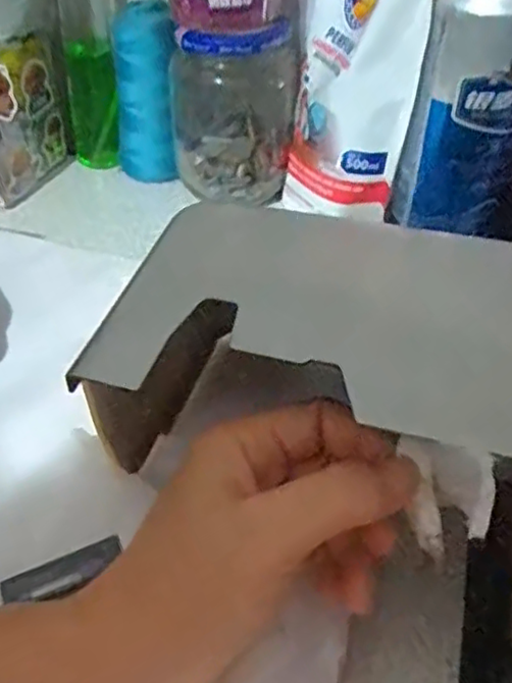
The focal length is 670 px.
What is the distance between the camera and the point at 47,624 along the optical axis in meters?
0.214

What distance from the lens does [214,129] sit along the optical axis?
0.455 meters

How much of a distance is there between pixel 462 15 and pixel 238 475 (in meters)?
0.254

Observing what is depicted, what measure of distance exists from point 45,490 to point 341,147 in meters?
0.250

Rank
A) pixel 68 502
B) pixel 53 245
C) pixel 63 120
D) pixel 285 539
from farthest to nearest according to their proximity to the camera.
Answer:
pixel 63 120
pixel 53 245
pixel 68 502
pixel 285 539

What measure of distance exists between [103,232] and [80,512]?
21.5 centimetres

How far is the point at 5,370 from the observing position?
13.99 inches

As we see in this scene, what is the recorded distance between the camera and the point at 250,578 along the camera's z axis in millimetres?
221

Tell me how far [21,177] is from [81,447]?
25.3cm

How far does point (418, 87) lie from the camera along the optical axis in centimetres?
35.4

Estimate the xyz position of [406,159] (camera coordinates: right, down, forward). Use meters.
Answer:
(0.087, -0.106, 0.387)

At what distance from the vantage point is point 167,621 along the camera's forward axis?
0.713ft

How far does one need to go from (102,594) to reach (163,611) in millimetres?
20

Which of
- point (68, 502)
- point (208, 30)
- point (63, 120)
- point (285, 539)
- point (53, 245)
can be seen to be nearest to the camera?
point (285, 539)

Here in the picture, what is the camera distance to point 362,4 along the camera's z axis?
366 mm

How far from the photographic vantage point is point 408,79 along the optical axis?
353 millimetres

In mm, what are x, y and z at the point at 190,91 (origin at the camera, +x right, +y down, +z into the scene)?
(-43, -162, 423)

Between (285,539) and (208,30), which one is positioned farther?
(208,30)

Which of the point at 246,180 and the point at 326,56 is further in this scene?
the point at 246,180

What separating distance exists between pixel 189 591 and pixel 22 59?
0.372 meters

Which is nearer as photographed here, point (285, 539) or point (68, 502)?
point (285, 539)

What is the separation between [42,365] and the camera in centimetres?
35.9

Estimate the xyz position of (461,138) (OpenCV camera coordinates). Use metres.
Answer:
(0.115, -0.114, 0.373)
